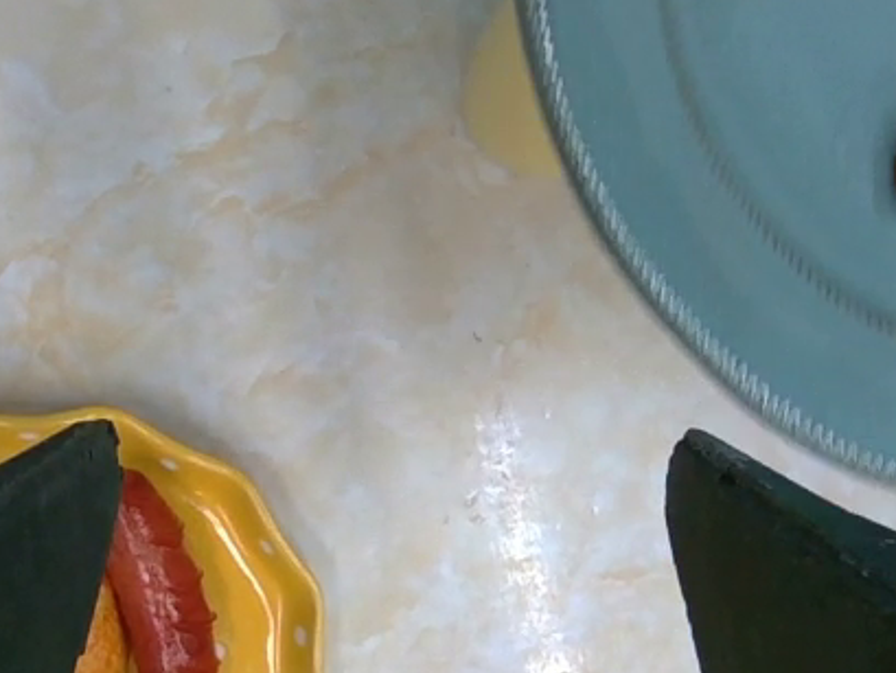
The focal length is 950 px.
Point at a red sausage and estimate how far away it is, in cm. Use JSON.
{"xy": [158, 592], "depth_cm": 31.7}
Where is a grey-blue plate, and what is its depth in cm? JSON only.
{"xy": [783, 3], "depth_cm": 17.3}
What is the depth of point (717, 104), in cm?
16.9
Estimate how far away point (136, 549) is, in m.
0.316
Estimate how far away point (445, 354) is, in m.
0.388
